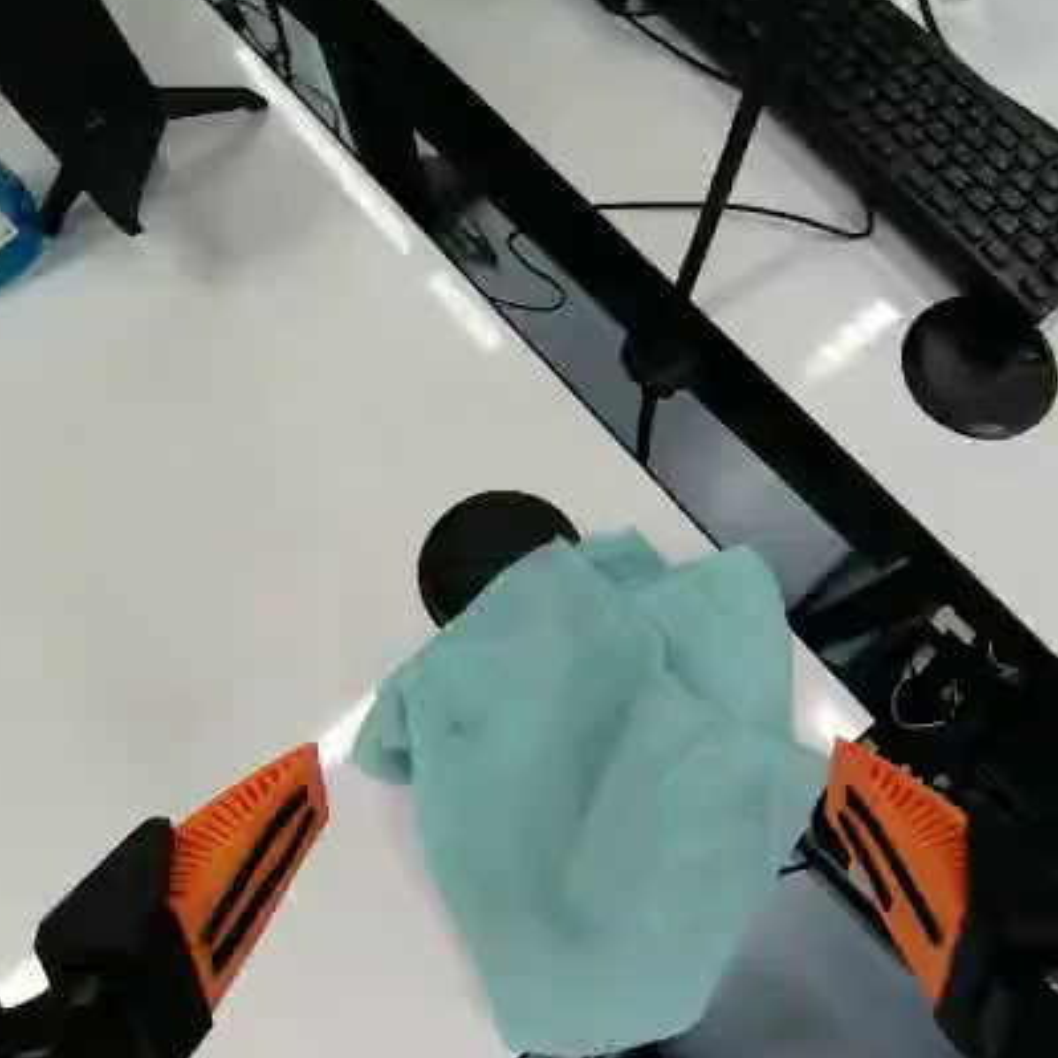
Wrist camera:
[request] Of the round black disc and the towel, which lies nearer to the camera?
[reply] towel
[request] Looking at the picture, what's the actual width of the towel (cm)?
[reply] 18.2
